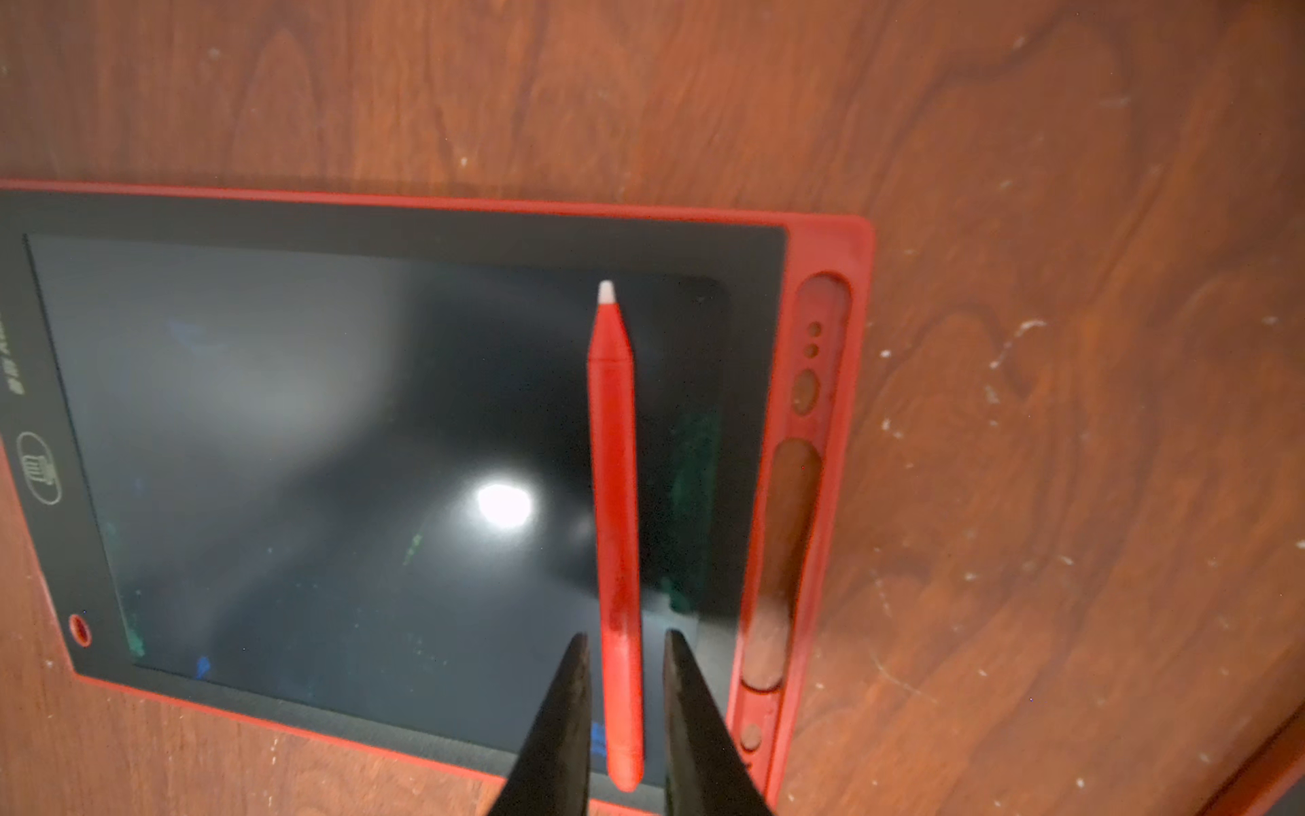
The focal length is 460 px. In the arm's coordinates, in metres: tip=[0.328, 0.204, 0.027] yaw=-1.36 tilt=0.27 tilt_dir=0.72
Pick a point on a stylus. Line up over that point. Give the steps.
Stylus: at (614, 495)
Going straight down, the gripper lands at: (641, 649)
Offset right in the image ~ -0.006 m
Offset up in the image ~ 0.034 m
Image right, in the arm's axes = (cos(yaw), sin(yaw)) = (cos(-1.36), sin(-1.36)) = (0.209, -0.978)
Image up, in the arm's axes = (-sin(yaw), cos(yaw)) = (0.978, 0.209)
Move = offset right * image right + offset up * image up = -0.006 * (0.209, -0.978) + 0.034 * (0.978, 0.209) = (0.032, 0.013) m
Goal = tip + move = (0.328, 0.204) + (0.032, 0.013) = (0.360, 0.217) m
Length of the move = sqrt(0.032**2 + 0.013**2) = 0.035 m
Lined up to begin with (within 0.02 m)? 0.035 >= 0.02, so no
